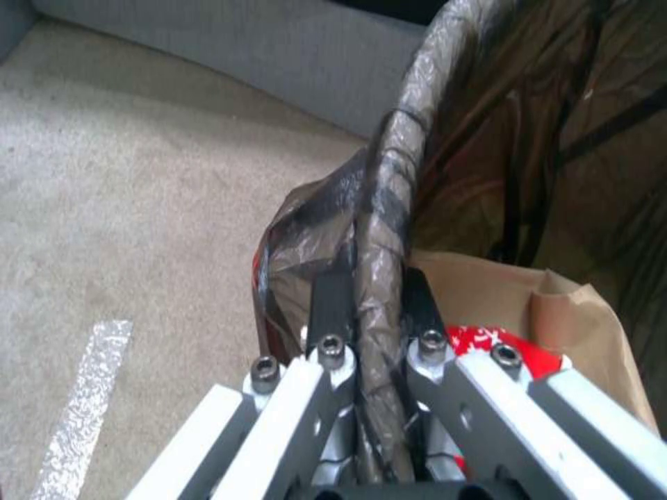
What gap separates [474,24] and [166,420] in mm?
440

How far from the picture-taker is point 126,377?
423mm

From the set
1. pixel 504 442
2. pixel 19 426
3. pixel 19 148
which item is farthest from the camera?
pixel 19 148

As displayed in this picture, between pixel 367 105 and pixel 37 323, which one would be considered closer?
pixel 37 323

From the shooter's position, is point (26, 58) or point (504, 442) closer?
point (504, 442)

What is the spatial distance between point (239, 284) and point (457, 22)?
42.3cm

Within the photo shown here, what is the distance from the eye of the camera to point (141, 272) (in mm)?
482

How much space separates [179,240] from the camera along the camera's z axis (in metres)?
0.512

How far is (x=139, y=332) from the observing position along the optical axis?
0.449 m

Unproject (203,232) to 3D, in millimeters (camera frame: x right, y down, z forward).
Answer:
(-201, -25, 526)

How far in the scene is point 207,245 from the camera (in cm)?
51.8

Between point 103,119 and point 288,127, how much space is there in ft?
1.040

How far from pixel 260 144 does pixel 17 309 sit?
38.6cm

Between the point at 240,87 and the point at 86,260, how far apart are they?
0.361 m

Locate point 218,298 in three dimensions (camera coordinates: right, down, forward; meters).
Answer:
(-0.164, 0.049, 0.487)

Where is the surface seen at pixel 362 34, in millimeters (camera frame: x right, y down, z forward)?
(47, -257, 526)

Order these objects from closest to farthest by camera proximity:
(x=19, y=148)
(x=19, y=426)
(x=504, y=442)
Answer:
(x=504, y=442), (x=19, y=426), (x=19, y=148)

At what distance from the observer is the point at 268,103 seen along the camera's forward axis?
0.659 m

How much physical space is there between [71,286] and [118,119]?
24.2 centimetres

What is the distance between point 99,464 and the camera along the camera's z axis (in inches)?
15.00

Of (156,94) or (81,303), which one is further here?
(156,94)

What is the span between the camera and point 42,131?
544mm

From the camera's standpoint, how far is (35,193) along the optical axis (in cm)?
50.0
